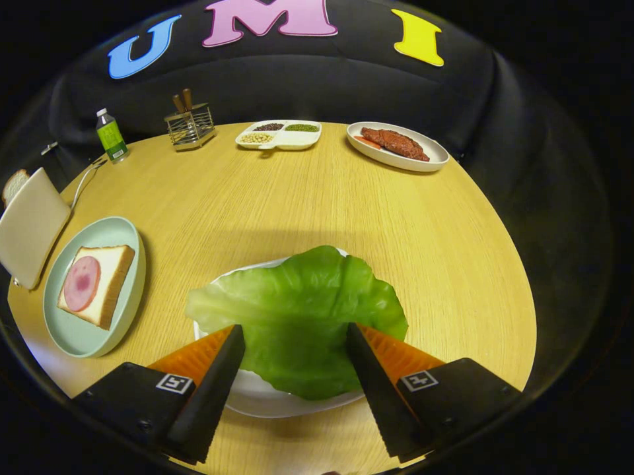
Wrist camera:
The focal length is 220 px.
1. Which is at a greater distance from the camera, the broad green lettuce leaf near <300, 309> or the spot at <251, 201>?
The spot at <251, 201>.
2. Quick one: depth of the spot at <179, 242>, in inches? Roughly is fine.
Roughly 9 inches.
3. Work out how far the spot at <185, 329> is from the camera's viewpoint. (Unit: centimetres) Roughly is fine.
Roughly 15 centimetres.
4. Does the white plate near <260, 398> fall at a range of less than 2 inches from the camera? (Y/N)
N.
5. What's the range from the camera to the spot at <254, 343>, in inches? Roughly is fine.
Roughly 5 inches.
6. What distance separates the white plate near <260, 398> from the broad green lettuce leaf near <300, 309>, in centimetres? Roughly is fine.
Roughly 9 centimetres.
